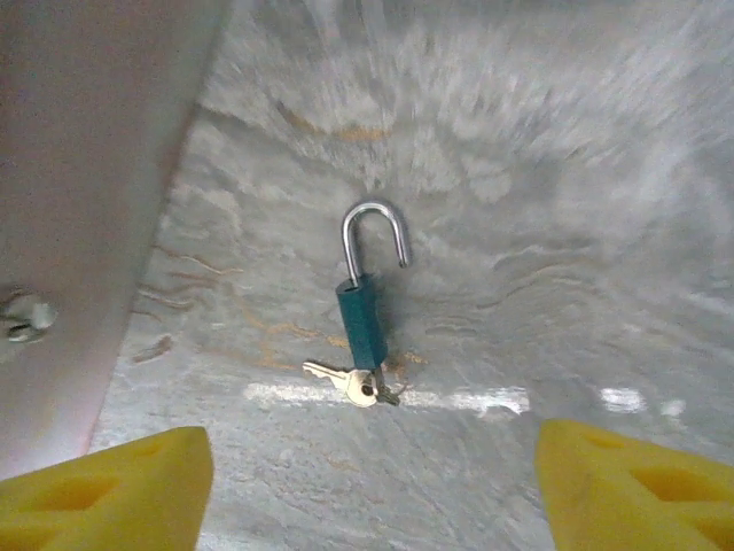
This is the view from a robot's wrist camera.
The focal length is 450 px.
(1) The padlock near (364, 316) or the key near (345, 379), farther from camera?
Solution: The key, I'd say.
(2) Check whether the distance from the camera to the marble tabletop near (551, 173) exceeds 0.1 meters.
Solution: yep
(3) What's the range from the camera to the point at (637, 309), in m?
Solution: The point at (637, 309) sits about 0.13 meters away.
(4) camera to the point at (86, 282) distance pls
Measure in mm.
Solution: 152 millimeters or so.
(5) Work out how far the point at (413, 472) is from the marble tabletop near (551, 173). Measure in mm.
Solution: Just about 115 millimeters.
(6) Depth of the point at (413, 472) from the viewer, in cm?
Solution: Its depth is about 17 centimeters.
